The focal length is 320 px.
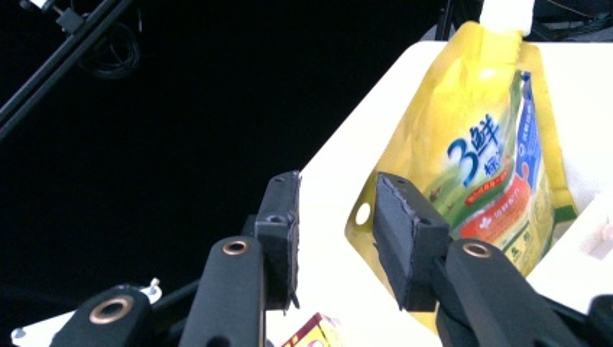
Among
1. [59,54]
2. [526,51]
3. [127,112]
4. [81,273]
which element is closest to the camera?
[526,51]

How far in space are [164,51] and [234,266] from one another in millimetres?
924

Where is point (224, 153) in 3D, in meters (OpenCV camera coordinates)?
(-0.268, -0.064, 1.035)

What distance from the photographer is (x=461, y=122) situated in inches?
5.32

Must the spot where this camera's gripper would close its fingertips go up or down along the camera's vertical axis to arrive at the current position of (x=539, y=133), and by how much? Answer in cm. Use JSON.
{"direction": "up", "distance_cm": 3.0}

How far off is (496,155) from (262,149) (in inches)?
39.06

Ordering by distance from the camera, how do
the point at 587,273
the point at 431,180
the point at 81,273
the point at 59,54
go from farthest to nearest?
the point at 81,273 > the point at 59,54 > the point at 587,273 > the point at 431,180

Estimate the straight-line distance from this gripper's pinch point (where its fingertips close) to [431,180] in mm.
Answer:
54

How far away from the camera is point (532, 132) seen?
0.17 meters

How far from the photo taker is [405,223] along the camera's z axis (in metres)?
0.08

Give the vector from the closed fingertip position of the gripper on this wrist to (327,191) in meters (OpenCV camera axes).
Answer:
(0.021, 0.019, 0.330)

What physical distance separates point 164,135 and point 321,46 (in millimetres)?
592

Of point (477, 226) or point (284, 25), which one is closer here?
point (477, 226)

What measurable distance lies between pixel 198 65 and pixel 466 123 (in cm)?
89.4

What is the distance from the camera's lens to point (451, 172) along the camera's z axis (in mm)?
141

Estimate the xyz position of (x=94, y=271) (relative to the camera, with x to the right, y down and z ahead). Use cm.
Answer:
(-66.5, 30.7, 98.0)

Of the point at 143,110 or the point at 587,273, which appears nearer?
the point at 587,273

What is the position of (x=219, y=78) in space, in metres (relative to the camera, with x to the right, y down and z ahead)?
(-0.261, -0.283, 0.938)

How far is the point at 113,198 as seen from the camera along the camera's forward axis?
923 millimetres

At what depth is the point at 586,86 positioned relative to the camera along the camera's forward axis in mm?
304

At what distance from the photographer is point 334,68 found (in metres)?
1.14

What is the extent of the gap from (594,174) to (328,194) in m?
0.28

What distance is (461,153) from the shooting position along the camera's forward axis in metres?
0.14

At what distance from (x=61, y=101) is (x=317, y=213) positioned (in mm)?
739

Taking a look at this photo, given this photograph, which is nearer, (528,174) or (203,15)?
(528,174)

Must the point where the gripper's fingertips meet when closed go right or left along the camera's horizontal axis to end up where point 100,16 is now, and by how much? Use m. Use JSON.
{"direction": "left", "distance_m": 0.480}

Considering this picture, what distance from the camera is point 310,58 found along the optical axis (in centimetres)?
107.4
